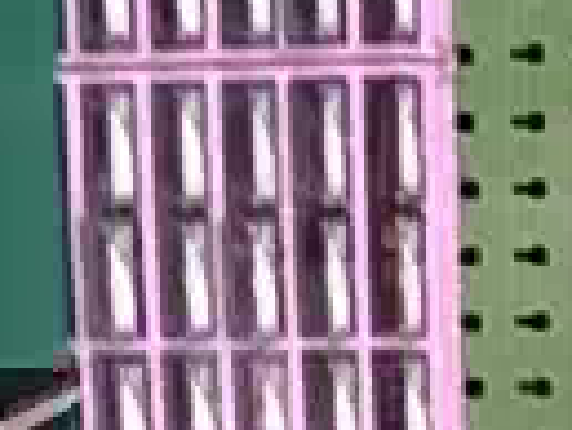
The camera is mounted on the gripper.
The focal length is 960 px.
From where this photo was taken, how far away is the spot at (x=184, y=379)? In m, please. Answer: 0.607 meters
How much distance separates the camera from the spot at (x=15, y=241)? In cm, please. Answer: 55.9 centimeters
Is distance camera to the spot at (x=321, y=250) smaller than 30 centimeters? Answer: Nope
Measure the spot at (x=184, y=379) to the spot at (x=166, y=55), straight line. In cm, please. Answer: 19.2 centimeters
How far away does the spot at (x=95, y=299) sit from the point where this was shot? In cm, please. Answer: 60.8 centimeters
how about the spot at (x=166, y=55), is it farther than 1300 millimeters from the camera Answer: Nope
